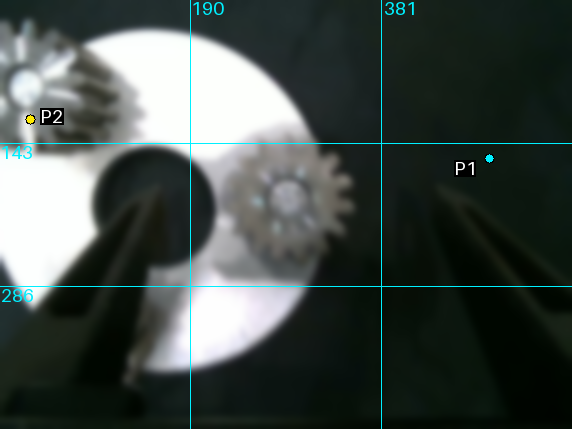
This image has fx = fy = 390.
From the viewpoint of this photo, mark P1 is 16.1 cm away.
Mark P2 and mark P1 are 17.0 cm apart.
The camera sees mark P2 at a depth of 12.1 cm.
